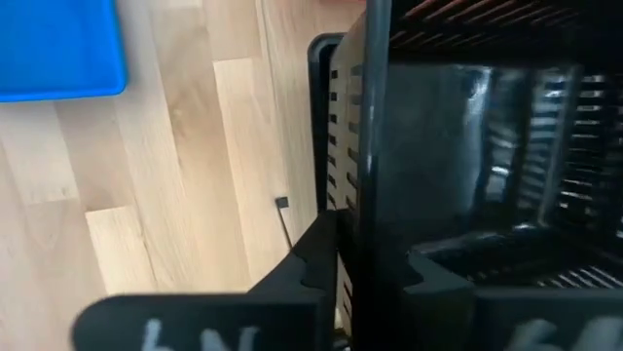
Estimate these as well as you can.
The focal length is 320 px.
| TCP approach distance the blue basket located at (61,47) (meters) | 0.192 |
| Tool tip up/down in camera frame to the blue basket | up |
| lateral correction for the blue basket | left |
